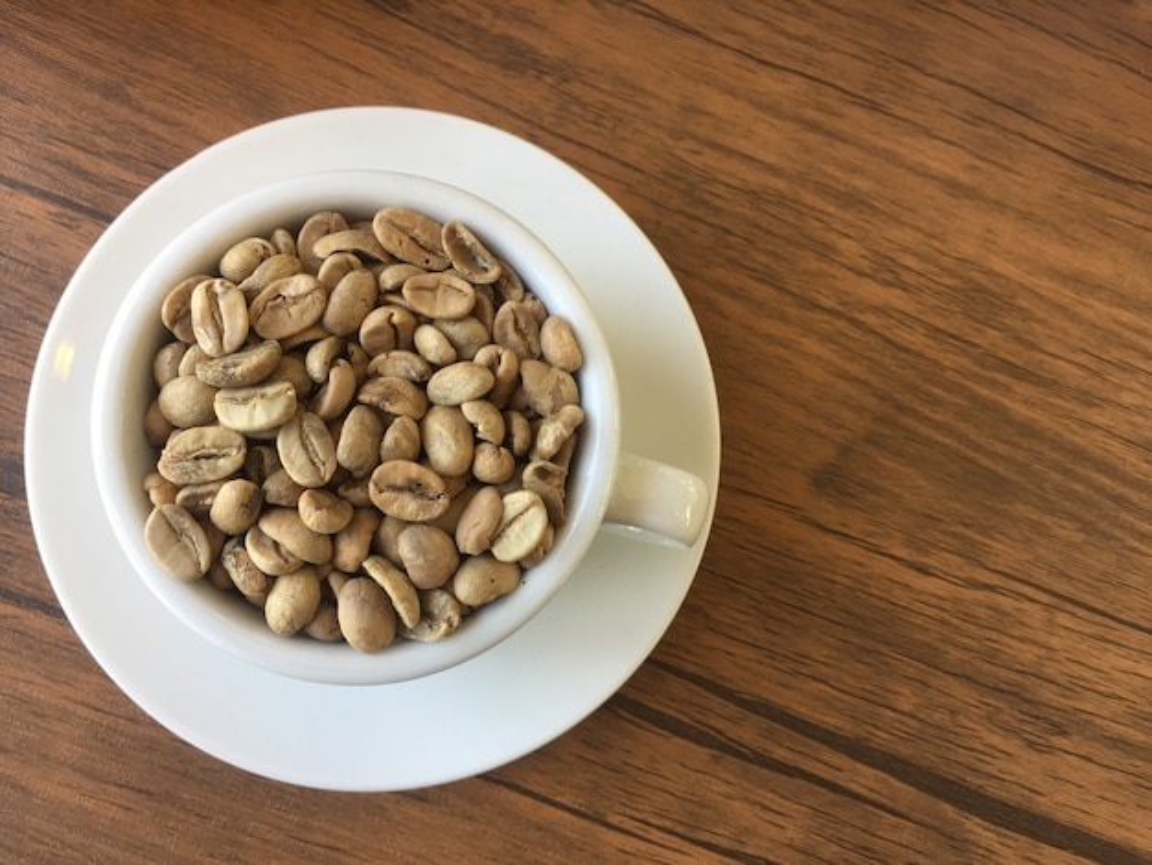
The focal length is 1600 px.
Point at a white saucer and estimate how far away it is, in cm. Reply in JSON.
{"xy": [488, 683], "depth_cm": 25.4}
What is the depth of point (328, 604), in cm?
22.6
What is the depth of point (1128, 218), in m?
0.290
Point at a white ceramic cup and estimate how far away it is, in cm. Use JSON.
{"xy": [589, 475], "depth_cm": 22.9}
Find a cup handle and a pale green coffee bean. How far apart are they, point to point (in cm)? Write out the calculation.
Cup handle: at (657, 499), depth: about 23.3 cm
Pale green coffee bean: at (201, 455), depth: about 22.1 cm
Offset in the image plane: about 6.4 cm
Depth offset = 23.3 - 22.1 = 1.2 cm
Distance = sqrt(offset in the image plane^2 + depth offset^2) = sqrt(6.4^2 + 1.2^2) = 6.5 cm
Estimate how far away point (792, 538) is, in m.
0.277
